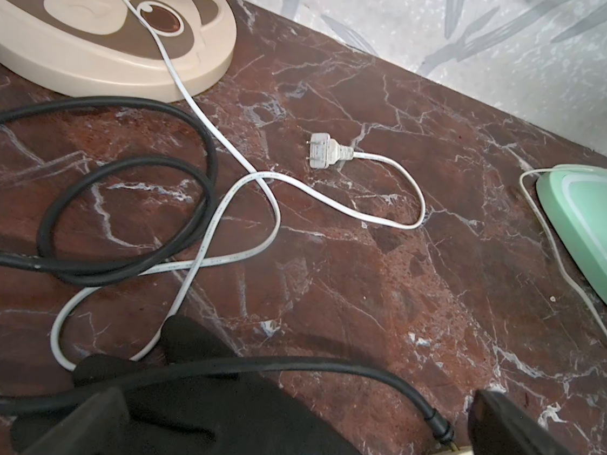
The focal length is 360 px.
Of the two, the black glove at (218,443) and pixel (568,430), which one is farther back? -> pixel (568,430)
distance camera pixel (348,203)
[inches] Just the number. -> 12.4
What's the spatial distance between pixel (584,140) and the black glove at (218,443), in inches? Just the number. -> 26.5
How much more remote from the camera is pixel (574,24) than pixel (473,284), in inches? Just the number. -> 5.2
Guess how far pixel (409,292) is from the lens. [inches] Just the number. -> 11.4
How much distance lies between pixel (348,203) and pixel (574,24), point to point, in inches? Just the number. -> 15.8
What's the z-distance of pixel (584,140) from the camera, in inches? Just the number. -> 22.9
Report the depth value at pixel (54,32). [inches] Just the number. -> 10.1
